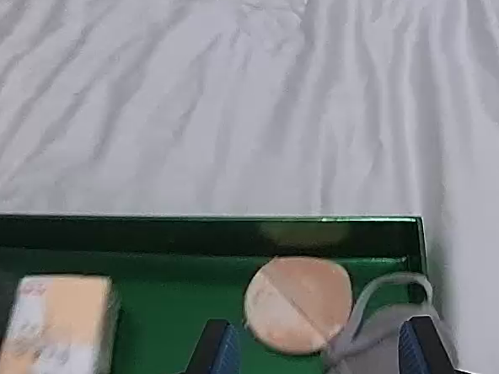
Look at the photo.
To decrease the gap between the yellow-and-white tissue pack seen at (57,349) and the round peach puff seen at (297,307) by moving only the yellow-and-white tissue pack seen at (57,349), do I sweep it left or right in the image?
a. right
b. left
a
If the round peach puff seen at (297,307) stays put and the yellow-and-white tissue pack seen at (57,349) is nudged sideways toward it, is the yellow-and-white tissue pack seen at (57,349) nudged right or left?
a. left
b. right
b
